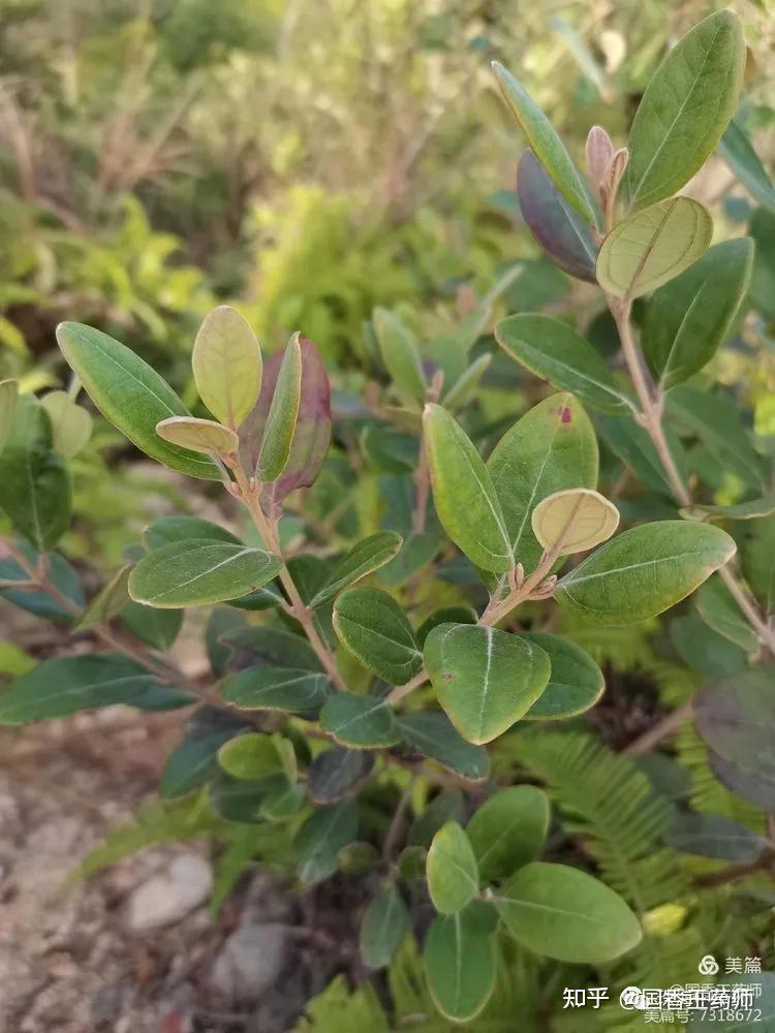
[request] How far is the purple-tinged leaf at (x=304, y=430) from the green leaf at (x=686, y=110)?
[A] 12.6 cm [B] 7.2 cm
[reply] A
[request] The shaded lower leaf at (x=565, y=680) closer than 20 cm to the lens?
[A] Yes [B] No
[reply] B
[request] does the camera sit more than 40 cm from the green leaf at (x=686, y=110)
[A] No [B] Yes
[reply] A
[request] Depth to the small rock at (x=169, y=894), please.
[A] 48.4 cm [B] 33.3 cm
[reply] A
[request] From the camera's point of view, is the surface at (x=772, y=697) or the purple-tinged leaf at (x=304, y=430) farther away?
[A] the purple-tinged leaf at (x=304, y=430) [B] the surface at (x=772, y=697)
[reply] B
[request] the surface at (x=221, y=363) vs the surface at (x=204, y=744), which is further away
[A] the surface at (x=204, y=744) [B] the surface at (x=221, y=363)
[reply] A
[request] Find the depth of the surface at (x=538, y=429).
[A] 25.7 cm [B] 13.7 cm
[reply] A
